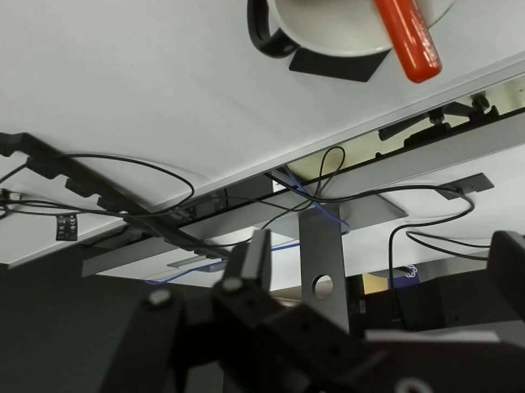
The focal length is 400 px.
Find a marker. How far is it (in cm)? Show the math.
Position in the image: (408, 41)
Endpoints: (392, 43), (427, 28)
Span in the image = sqrt((427 - 392)**2 + (43 - 28)**2) = 38 px
Physical span ~ 1.8 cm
Depth = focal length * physical span / span in the image = 400 * 1.8 / 38 = 18.9 cm
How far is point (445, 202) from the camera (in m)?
0.682
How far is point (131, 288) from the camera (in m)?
1.182
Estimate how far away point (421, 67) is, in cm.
19.8
